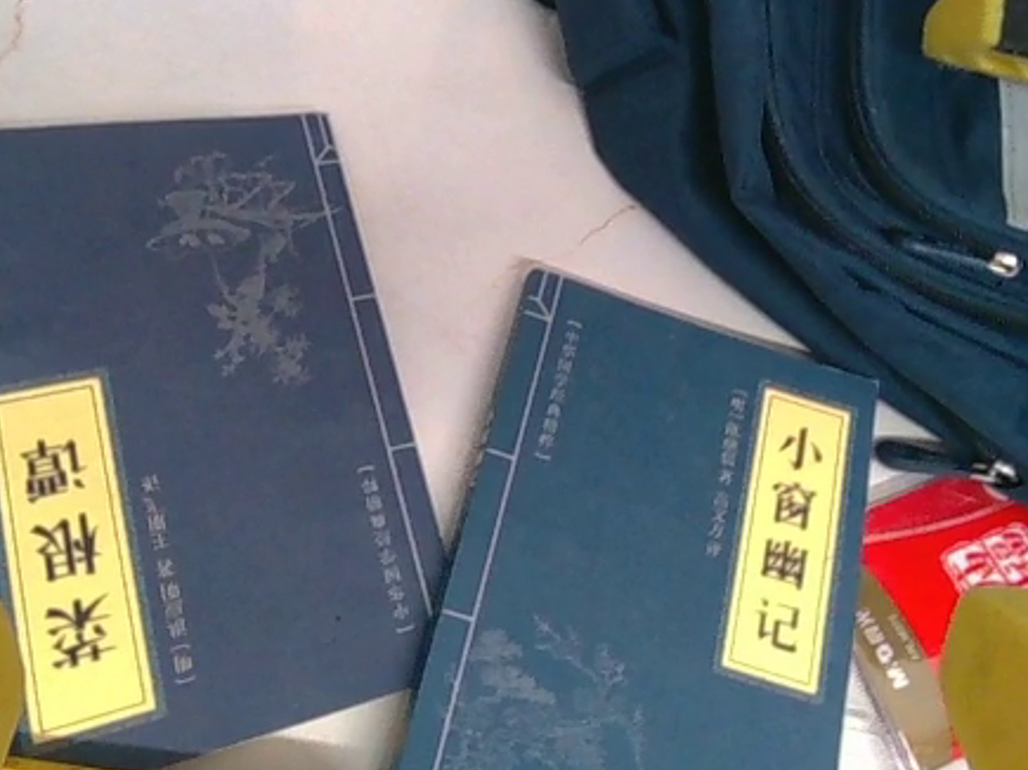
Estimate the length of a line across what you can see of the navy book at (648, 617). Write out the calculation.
Physical size ≈ 12.6 cm
Opposite edges: (451, 564), (846, 670)
Apparent size = √((846 − 451)² + (670 − 564)²) = 409 px
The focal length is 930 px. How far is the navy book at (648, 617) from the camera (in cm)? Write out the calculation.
Depth = focal length × physical size ÷ apparent size = 930 × 12.6 ÷ 409 = 28.7 cm
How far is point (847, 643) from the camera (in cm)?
28.5
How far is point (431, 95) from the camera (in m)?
0.338
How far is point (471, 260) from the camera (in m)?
0.318
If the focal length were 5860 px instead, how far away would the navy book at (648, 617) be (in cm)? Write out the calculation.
Depth = focal length × physical size ÷ apparent size = 5860 × 12.6 ÷ 409 = 180.5 cm
